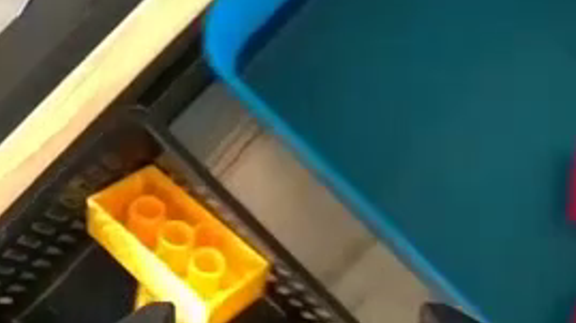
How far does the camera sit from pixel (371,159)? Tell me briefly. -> Pixel (371,159) appears at a camera distance of 29.3 cm.
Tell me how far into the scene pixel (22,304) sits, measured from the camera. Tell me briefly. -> The depth of pixel (22,304) is 26.8 cm.
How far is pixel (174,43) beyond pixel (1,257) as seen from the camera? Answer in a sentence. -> The depth gap between pixel (1,257) and the farther pixel (174,43) is 4.2 cm.
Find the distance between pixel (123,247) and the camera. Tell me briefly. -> The range from the camera to pixel (123,247) is 25.3 cm.
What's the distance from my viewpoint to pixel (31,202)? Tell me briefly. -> The range from the camera to pixel (31,202) is 22.9 cm.
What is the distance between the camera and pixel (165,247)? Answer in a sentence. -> As far as I can tell, pixel (165,247) is 24.6 cm from the camera.
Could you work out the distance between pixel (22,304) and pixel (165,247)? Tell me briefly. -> The straight-line distance between pixel (22,304) and pixel (165,247) is 7.2 cm.
